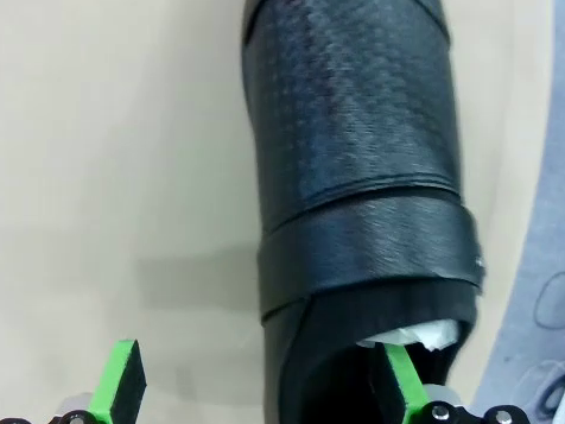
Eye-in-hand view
Tell me the distance between the camera and the black shoe at pixel x=351, y=143. (Unit: mm)
Answer: Roughly 116 mm.
Pixel x=411, y=394 and pixel x=500, y=77: which one is nearer to the camera?
Answer: It's pixel x=411, y=394.
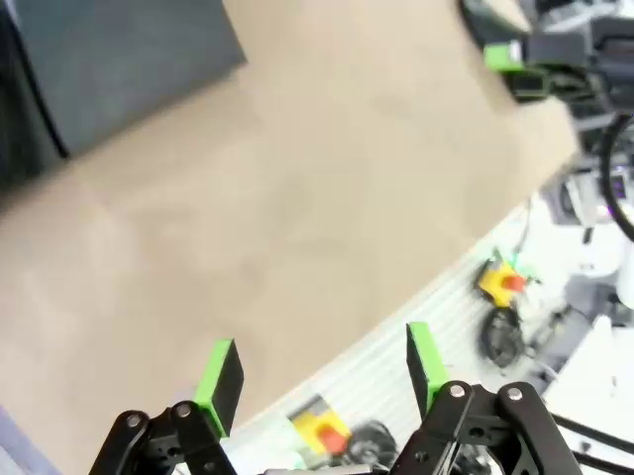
Tell me the distance between the camera and the stand at pixel x=120, y=59. (Unit: mm)
Answer: Roughly 290 mm.
Pixel x=601, y=301 and pixel x=585, y=247: which one is nearer to the camera?
Answer: It's pixel x=585, y=247.
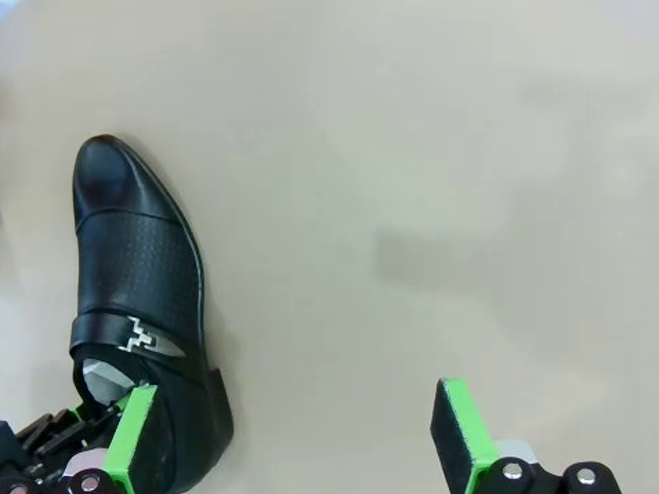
Tell me the distance between the camera and pixel x=608, y=123. (Unit: mm)
Answer: Roughly 278 mm.
Pixel x=651, y=73 and pixel x=3, y=6: which one is nearer to the camera?
Answer: It's pixel x=651, y=73.
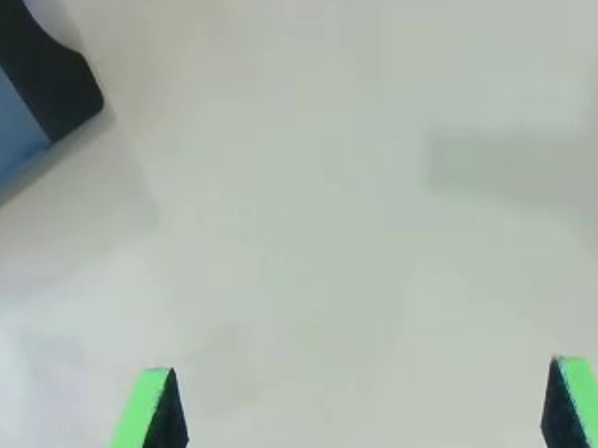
Tell me the distance between the camera and pixel x=276, y=44. (Unit: mm)
Answer: Roughly 354 mm.
Pixel x=362, y=338 and pixel x=40, y=179: which one is nearer to the camera?
Answer: It's pixel x=362, y=338.
